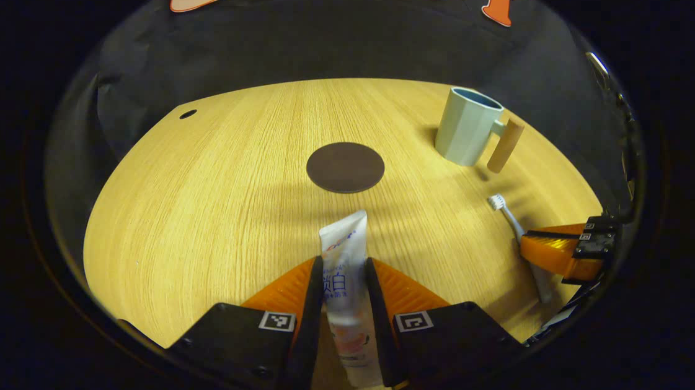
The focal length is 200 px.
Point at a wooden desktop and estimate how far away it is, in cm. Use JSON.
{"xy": [207, 199], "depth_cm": 19.9}
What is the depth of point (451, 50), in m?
0.432
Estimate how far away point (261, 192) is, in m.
0.209
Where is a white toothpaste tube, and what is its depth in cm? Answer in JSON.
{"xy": [344, 249], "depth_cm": 12.8}
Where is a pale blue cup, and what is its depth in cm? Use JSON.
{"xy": [465, 125], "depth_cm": 19.6}
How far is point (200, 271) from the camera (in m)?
0.135
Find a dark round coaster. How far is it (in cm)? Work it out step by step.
Pixel: (346, 166)
Edges: (306, 167), (384, 167)
Size in the image = 384 - 306 = 78 px
True size ≈ 9.5 cm
Depth = focal length · true size / size in the image = 200 · 9.5 / 78 = 24.4 cm
